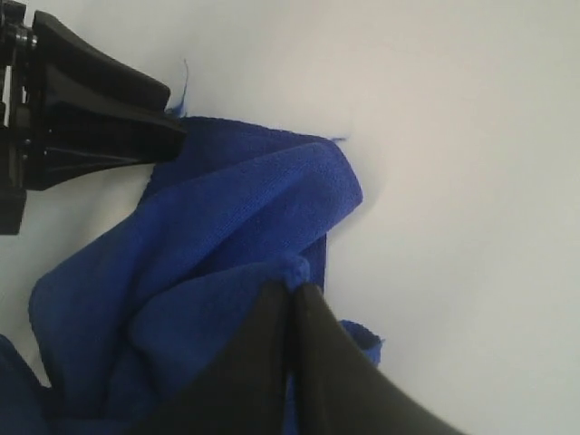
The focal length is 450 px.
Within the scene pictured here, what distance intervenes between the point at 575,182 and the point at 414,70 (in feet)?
0.332

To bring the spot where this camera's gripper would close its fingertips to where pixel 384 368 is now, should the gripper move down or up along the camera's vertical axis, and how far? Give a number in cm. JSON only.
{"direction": "down", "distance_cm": 5.5}

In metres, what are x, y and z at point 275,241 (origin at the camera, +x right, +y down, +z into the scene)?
(-0.007, 0.022, 0.222)

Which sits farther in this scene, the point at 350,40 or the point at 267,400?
the point at 350,40

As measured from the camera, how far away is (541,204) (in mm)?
230

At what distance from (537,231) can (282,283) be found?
17.1cm

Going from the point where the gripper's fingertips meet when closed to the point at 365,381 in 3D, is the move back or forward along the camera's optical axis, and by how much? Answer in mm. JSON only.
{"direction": "back", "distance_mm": 47}

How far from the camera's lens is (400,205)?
0.789 ft

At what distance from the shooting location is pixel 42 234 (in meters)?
0.268

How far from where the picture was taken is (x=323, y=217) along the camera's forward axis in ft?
0.745

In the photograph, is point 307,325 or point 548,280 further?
point 548,280

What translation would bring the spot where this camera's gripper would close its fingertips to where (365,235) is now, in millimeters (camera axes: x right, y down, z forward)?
(42, -11, 120)

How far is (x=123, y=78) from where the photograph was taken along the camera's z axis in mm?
221

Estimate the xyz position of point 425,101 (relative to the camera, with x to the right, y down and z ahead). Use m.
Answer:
(0.075, -0.052, 0.248)

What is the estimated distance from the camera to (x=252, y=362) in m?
0.078

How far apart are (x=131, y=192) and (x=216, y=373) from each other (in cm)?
20.9

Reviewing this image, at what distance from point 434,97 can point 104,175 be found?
196 mm

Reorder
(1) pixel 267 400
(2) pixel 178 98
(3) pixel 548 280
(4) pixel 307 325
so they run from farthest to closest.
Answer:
(2) pixel 178 98, (3) pixel 548 280, (4) pixel 307 325, (1) pixel 267 400

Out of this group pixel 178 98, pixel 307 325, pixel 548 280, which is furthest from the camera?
pixel 178 98

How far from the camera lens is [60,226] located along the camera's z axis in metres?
0.268

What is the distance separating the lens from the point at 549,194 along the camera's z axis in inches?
9.06

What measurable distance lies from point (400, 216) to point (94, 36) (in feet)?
0.717

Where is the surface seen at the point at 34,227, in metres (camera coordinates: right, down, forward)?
(-0.152, 0.018, 0.270)

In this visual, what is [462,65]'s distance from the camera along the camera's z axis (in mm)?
248

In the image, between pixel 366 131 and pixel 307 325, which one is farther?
pixel 366 131

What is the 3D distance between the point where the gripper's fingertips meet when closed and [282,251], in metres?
0.104

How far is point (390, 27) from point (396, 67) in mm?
25
